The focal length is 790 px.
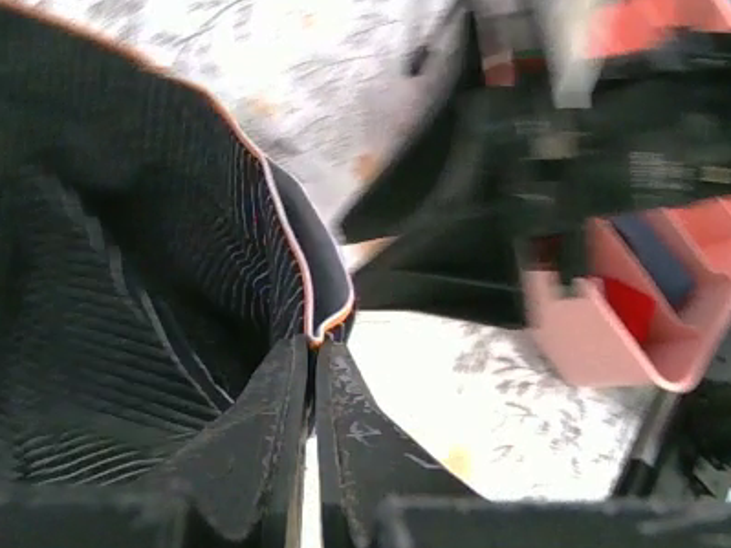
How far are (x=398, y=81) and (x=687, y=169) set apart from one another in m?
0.312

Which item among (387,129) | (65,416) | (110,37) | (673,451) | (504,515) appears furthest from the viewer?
(673,451)

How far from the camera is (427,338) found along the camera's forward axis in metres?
0.511

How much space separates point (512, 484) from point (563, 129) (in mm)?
339

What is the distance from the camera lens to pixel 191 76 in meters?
0.463

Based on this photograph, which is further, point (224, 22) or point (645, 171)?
point (224, 22)

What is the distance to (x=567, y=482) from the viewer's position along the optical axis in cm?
54.6

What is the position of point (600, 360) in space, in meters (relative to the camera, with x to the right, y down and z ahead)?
(0.150, 0.056, 0.519)

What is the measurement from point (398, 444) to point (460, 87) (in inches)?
8.56

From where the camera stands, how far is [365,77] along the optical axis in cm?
53.2

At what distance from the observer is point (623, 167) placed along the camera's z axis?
10.33 inches

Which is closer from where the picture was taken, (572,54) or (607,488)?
(572,54)

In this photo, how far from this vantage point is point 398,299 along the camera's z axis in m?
0.313

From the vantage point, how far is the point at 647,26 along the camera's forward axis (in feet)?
1.989

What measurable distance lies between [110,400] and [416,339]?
0.229 metres

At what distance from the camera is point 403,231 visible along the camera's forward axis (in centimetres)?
28.5

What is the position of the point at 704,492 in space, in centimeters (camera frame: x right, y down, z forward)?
(25.2, 16.3, 60.4)

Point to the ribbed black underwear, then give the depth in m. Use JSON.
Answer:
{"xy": [92, 255], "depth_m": 0.328}
